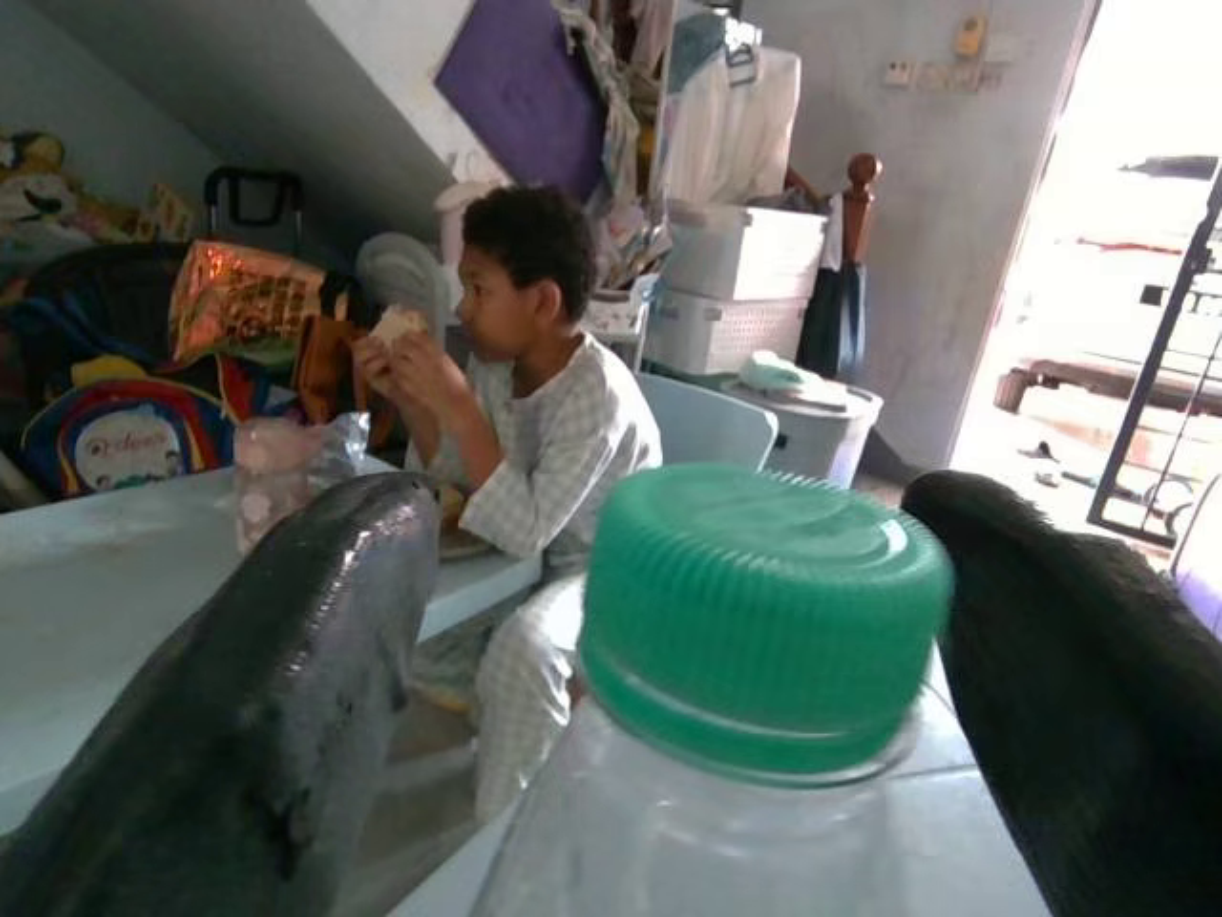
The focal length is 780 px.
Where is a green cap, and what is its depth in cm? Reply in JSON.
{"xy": [766, 610], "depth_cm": 6.4}
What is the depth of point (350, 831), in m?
0.072
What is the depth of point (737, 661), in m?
0.065
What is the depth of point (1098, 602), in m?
0.067
